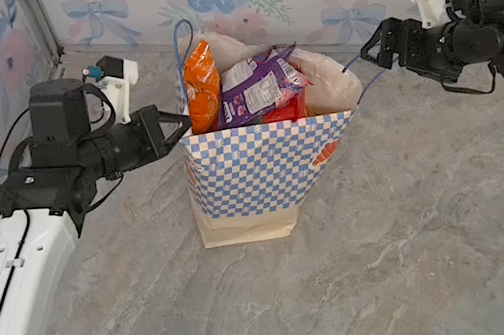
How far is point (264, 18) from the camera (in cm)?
120.4
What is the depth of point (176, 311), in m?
0.861
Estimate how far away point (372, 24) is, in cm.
122.2
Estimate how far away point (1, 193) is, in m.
0.547
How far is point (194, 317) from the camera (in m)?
0.857
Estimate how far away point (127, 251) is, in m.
0.926
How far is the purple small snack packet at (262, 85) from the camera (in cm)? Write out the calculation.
Edge pixels: (223, 103), (302, 67)
Actual size ~ 14.0 cm
Apparent size = sqrt((302 - 223)**2 + (103 - 67)**2) = 87 px
Focal length ~ 540 px
Distance from the camera = focal length * actual size / apparent size = 540 * 14.0 / 87 = 86.9 cm
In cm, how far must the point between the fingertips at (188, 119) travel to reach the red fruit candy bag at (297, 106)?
16.2
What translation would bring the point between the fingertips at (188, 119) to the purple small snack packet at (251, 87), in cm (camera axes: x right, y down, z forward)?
8.6, -4.8, 8.0
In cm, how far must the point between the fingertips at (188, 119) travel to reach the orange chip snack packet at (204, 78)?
10.0
